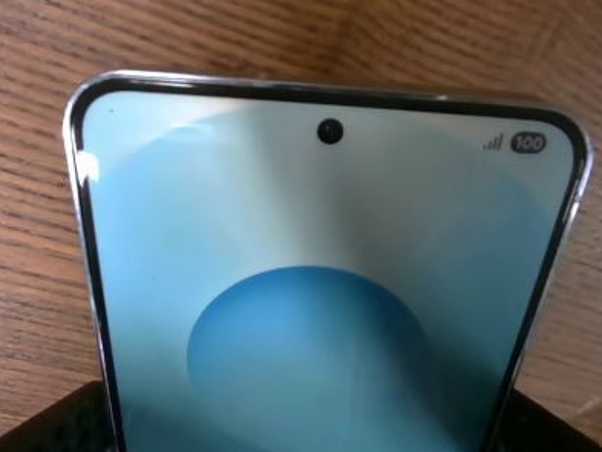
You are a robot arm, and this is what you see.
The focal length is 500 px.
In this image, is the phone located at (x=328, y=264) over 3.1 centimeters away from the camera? yes
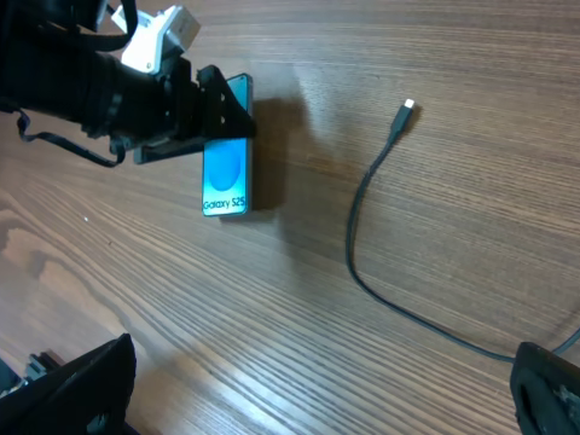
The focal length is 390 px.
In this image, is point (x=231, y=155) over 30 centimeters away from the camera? yes
